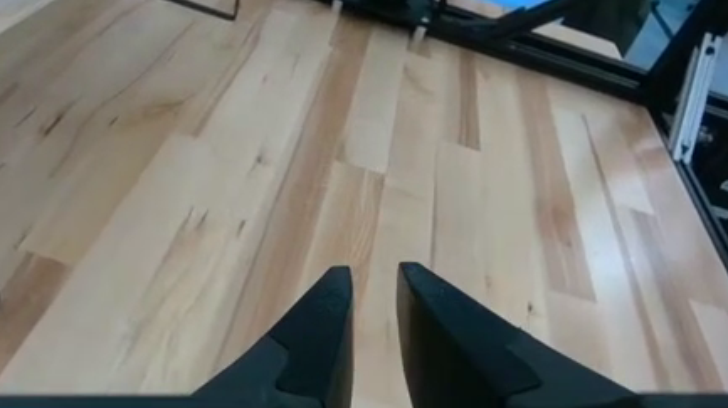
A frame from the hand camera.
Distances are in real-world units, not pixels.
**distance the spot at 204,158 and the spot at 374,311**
~6.9 in.

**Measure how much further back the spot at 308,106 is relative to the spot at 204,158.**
~3.5 in.

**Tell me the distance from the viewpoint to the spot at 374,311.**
~14.1 in.

